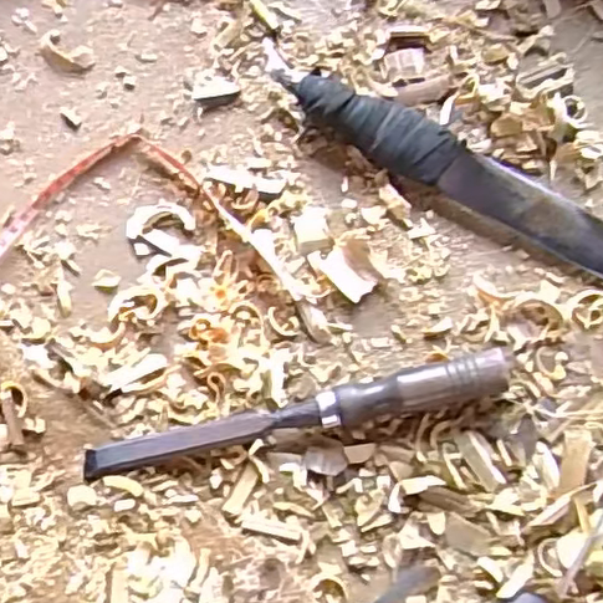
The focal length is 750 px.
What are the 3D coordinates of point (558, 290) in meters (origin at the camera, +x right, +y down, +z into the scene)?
(0.155, -0.007, 0.445)

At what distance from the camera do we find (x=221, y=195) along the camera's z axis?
45.6 cm

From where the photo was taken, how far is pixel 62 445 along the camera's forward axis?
0.430 meters

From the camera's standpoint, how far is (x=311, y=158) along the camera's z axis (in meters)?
0.466

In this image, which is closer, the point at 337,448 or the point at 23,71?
the point at 337,448

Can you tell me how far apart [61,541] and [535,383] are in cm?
28.3

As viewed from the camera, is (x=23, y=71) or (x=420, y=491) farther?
(x=23, y=71)

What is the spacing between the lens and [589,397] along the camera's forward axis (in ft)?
1.411

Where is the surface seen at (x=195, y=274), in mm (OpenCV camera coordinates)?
(-64, -17, 450)

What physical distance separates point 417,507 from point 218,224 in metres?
0.204

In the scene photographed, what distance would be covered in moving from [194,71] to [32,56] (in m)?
0.105

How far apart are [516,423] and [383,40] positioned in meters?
0.254

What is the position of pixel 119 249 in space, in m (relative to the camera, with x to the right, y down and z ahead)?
(-0.111, -0.032, 0.458)

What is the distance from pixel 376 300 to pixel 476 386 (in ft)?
0.256

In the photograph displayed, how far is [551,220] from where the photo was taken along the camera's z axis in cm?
44.4

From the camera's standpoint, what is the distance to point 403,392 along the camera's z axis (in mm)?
419

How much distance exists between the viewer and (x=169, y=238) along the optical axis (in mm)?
458

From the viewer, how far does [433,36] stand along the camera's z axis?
0.476 m

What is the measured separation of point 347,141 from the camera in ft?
1.504

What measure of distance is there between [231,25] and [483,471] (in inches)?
12.51

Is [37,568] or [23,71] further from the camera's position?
[23,71]
